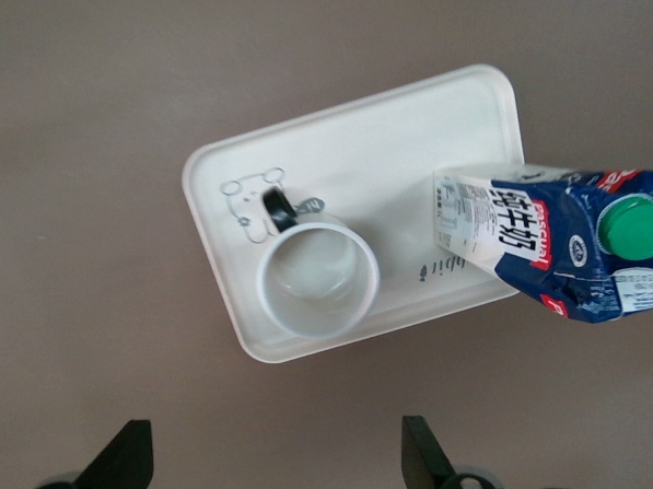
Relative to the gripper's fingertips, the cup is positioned 2.2 cm right, 2.9 cm up and 25.9 cm forward.
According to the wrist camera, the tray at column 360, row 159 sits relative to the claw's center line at 14.2 cm up.
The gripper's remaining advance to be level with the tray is 24.2 cm.
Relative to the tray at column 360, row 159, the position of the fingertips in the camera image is lower.
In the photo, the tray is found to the right of the gripper.
